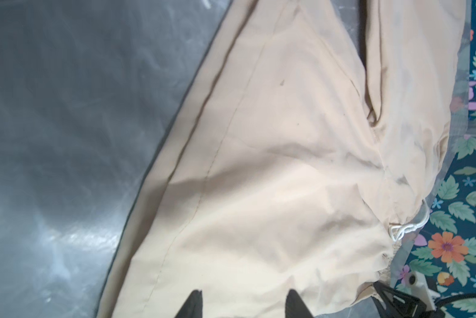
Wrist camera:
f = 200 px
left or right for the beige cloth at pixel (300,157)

From what I can see, right.

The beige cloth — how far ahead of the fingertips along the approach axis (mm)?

127 millimeters or so.

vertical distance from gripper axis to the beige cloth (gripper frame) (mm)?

Roughly 22 millimeters up.

